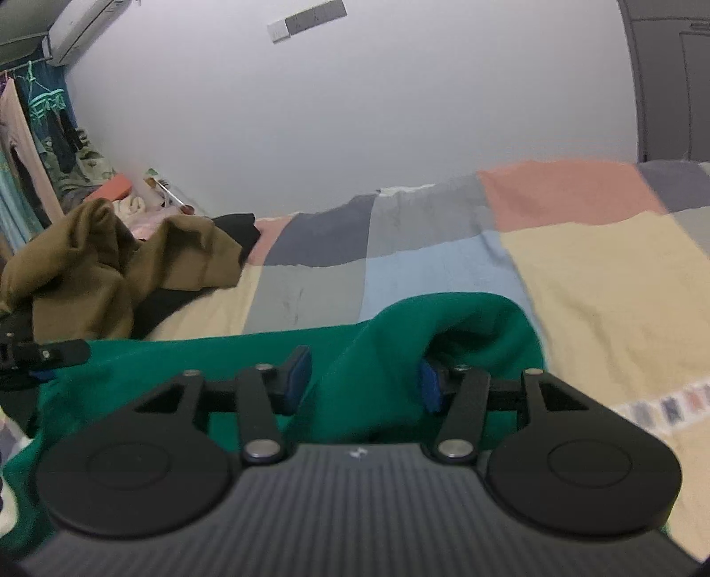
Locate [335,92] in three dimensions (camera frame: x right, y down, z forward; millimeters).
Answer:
(-96, -781, 1254)

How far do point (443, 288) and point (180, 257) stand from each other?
0.39m

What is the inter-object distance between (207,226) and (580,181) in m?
0.53

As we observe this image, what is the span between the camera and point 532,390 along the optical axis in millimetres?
76

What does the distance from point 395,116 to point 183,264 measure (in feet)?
3.71

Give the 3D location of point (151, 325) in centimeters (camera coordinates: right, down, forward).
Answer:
(-30.9, 7.4, 41.8)

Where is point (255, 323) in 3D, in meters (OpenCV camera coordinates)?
(-0.119, 0.055, 0.367)

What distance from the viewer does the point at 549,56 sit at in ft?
3.21

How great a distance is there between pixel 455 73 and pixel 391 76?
0.27 metres

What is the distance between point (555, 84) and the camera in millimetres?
1043

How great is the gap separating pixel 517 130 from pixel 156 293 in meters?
1.42

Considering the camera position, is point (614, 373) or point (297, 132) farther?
point (297, 132)

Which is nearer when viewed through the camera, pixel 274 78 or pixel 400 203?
pixel 400 203

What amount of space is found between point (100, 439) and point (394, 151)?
145.5 cm

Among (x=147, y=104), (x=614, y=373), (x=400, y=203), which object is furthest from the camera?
(x=147, y=104)

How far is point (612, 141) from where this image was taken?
110.8cm

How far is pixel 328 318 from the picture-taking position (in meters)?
0.34

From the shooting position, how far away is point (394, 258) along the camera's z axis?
38.2 cm

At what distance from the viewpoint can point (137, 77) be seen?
1.24 meters

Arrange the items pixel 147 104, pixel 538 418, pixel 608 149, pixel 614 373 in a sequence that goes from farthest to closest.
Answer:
pixel 147 104 > pixel 608 149 > pixel 614 373 > pixel 538 418

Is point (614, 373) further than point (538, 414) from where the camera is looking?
Yes

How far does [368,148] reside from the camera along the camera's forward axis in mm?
1377

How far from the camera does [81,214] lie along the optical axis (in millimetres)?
342
